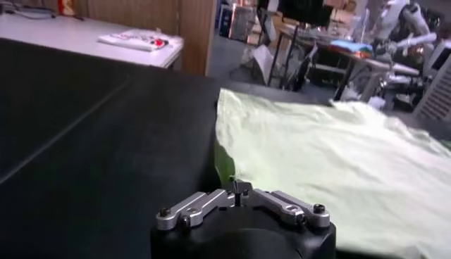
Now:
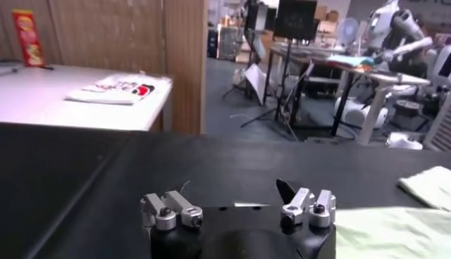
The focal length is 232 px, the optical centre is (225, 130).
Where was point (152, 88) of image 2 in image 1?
[166, 42]
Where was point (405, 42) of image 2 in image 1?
[412, 36]
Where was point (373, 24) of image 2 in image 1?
[382, 15]
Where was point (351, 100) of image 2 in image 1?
[351, 89]
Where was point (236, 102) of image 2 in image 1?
[242, 79]
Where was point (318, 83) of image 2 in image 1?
[324, 71]
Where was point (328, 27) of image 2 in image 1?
[343, 16]
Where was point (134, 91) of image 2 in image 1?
[151, 42]
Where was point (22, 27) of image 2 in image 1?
out of view
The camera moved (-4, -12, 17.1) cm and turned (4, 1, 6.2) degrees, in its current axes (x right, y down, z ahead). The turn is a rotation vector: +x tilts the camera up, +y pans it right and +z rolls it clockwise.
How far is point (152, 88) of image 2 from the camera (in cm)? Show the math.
In image 1: (166, 42)
Lens distortion: small
Without the rotation = (166, 42) rotated by (-4, -1, -6.2) degrees = (155, 67)
Disparity in y = 67 - 88 = -21 px
Pixels from centre = 67 - 130 = -63 px
Depth = (focal length * move down - pixels from centre * move ahead) / disparity = (232 * (-12) - (-63) * 17.1) / (-21) = (-2784 - (-1077.3)) / (-21) = -1706.7 / (-21) = 81.3 cm
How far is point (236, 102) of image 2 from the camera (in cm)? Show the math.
In image 1: (242, 79)
Lens distortion: small
Without the rotation = (242, 79) rotated by (-4, -1, -6.2) degrees = (233, 94)
Disparity in y = 94 - 102 = -8 px, too small to triangulate
Estimated depth: about 321.2 cm
